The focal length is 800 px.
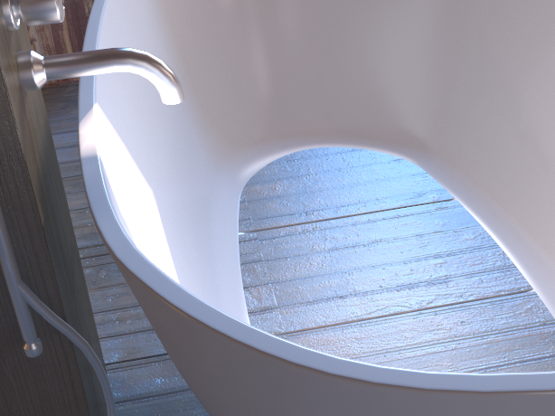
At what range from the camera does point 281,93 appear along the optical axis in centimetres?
246

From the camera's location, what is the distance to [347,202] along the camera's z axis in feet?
7.18

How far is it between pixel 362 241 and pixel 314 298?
246 mm

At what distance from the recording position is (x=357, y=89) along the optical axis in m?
2.46

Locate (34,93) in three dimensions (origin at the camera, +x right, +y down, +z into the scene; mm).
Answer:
(-384, -181, 1252)

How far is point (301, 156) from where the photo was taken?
240 centimetres

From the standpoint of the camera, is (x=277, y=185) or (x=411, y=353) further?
(x=277, y=185)

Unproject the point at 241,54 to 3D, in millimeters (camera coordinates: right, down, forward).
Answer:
(-108, -464, 2406)

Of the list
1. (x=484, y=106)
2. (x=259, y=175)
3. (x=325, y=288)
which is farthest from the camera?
(x=259, y=175)

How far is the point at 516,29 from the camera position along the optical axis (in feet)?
6.69

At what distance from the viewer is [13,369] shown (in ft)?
4.29

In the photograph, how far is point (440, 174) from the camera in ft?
7.43

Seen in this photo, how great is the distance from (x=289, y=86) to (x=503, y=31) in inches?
26.8

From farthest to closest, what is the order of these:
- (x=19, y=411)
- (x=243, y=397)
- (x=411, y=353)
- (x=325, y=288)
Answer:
(x=325, y=288) > (x=411, y=353) > (x=19, y=411) > (x=243, y=397)

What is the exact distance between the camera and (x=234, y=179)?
7.50ft

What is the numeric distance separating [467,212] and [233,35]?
2.84ft

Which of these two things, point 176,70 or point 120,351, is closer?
point 120,351

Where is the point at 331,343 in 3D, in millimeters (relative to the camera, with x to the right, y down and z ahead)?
(116, 292, 1755)

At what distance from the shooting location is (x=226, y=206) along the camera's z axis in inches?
85.6

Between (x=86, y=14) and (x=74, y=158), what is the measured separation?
64 centimetres

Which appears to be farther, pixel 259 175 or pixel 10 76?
pixel 259 175

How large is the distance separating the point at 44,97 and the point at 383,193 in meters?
1.32

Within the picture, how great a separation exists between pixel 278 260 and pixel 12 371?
2.71 ft
